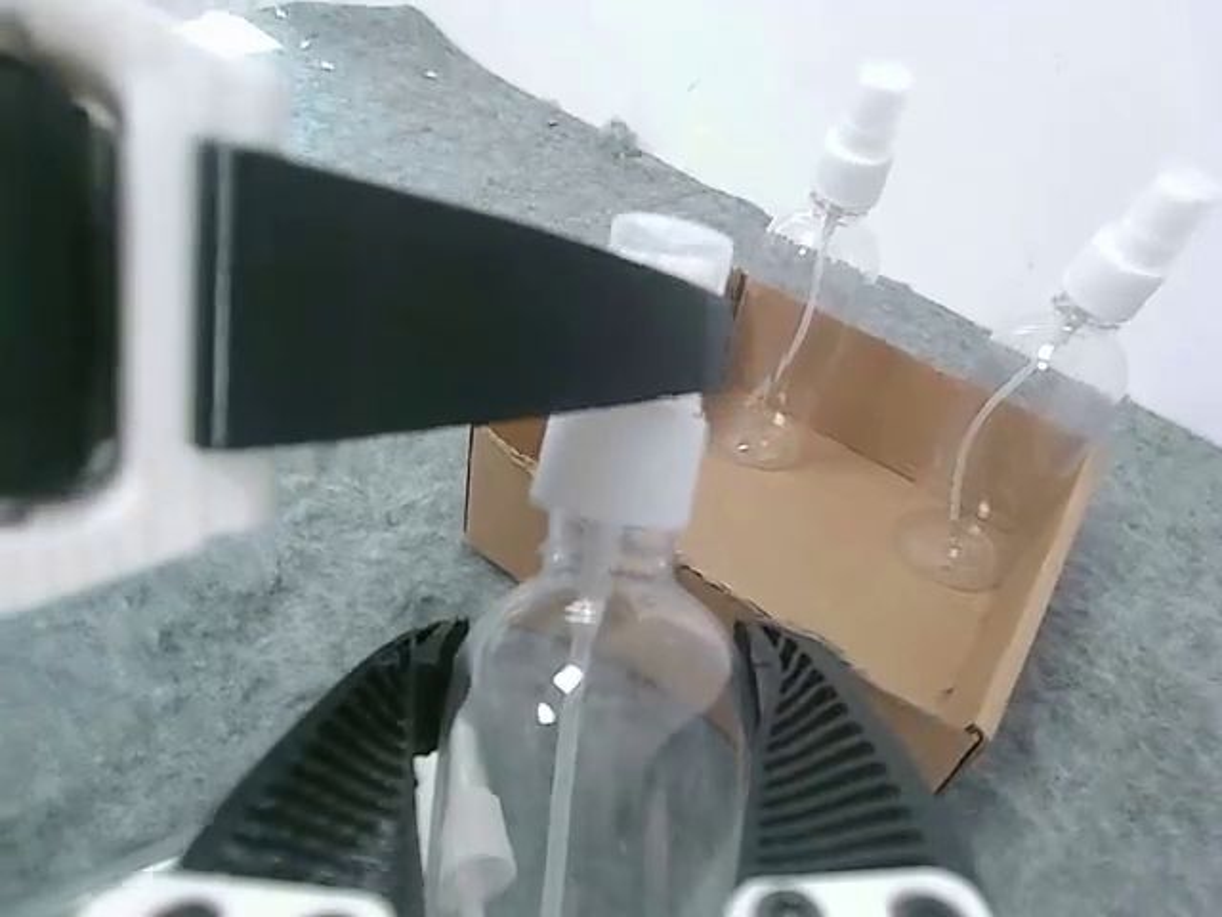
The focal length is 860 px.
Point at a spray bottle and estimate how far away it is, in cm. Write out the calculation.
Location: (816, 253)
Edge pixels: (762, 239), (868, 284)
Size in pixels = √((868 - 762)² + (284 - 239)²) = 115 px
Physical size ≈ 4.1 cm
Distance from the camera = focal length × physical size / size in pixels = 860 × 4.1 / 115 = 30.7 cm
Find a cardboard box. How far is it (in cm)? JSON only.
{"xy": [787, 545], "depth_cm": 32.1}
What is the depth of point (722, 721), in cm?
12.3
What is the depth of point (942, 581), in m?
0.31
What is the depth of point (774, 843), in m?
0.09
